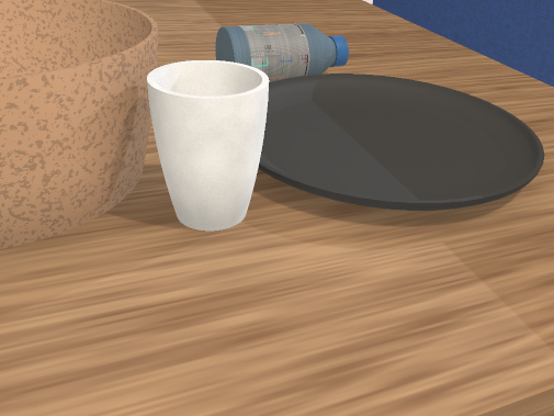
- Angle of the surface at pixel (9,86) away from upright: 3°
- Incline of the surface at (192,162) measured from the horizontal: 83°
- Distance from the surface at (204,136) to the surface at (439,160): 19 cm
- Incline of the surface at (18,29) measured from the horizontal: 83°
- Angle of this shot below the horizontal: 32°
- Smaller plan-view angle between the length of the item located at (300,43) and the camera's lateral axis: 23°
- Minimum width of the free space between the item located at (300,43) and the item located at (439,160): 1 cm
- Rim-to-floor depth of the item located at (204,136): 8 cm
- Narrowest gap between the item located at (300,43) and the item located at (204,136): 16 cm
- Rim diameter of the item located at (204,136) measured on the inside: 6 cm
